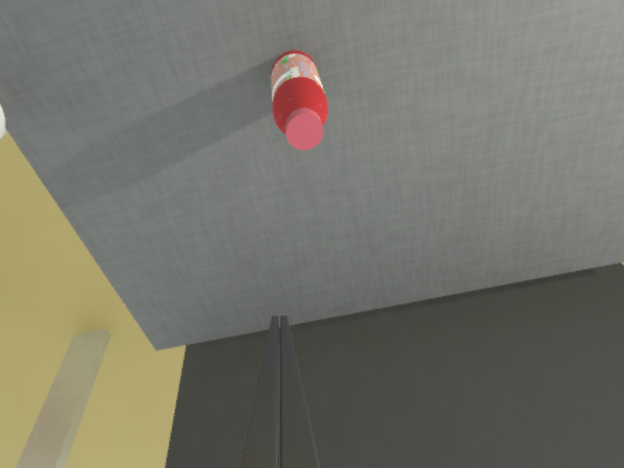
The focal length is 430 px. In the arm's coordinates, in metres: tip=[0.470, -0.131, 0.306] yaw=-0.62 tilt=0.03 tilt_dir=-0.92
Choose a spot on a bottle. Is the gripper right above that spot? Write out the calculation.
Bottle: pixel (299, 99)
Where the gripper would land: (267, 39)
Gap right in the picture ≈ 0.024 m
Gap up in the picture ≈ -0.018 m
Picture right, in the arm's axes = (cos(yaw), sin(yaw)) = (cos(-0.62), sin(-0.62)) = (0.814, -0.581)
Picture up, in the arm's axes = (-sin(yaw), cos(yaw)) = (0.581, 0.814)
Move = gap right × picture right + gap up × picture up = 0.024 × (0.814, -0.581) + (-0.018) × (0.581, 0.814) = (0.009, -0.029) m
Goal = tip + move = (0.470, -0.131) + (0.009, -0.029) = (0.479, -0.160) m
Distance to move = √(0.009² + (-0.029)²) = 0.030 m
Lined up (within 0.02 m)? 0.030 ≥ 0.02, so no
